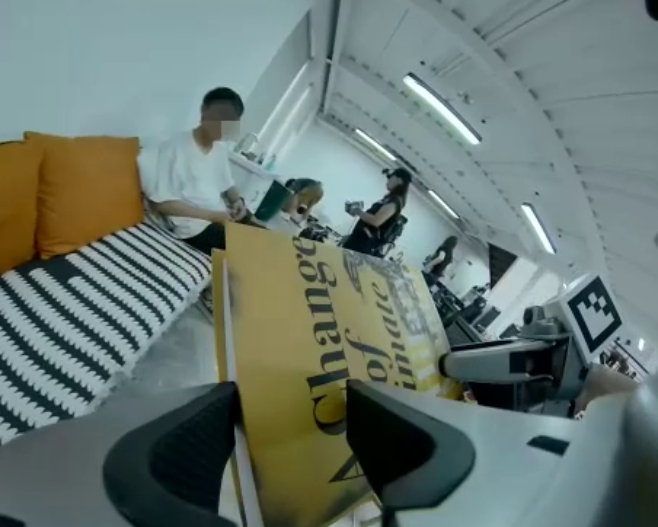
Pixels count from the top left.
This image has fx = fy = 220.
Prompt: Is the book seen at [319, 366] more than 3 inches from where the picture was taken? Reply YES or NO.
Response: YES

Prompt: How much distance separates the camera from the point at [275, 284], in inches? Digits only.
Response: 4.8

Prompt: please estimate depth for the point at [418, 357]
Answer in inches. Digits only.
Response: 6.7

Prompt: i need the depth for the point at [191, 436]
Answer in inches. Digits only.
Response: 2.2

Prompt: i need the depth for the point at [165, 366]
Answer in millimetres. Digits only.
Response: 693

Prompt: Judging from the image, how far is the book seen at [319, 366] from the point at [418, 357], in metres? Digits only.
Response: 0.099

